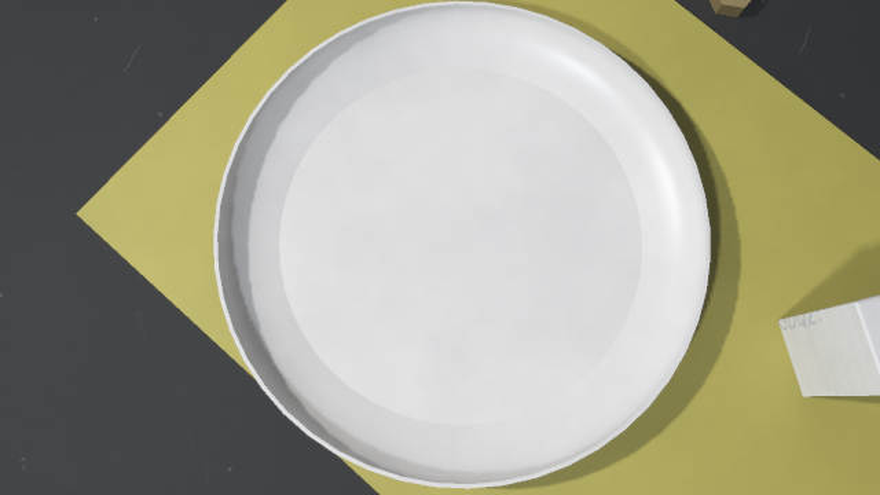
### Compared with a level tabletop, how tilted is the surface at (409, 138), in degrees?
~0°

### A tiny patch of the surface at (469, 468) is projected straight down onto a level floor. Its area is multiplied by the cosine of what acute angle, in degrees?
~38°

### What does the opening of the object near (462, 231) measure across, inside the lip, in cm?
~18.0 cm

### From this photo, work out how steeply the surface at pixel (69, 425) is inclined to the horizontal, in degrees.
~0°

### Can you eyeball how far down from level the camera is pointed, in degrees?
~79°

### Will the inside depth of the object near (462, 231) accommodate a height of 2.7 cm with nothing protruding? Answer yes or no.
no

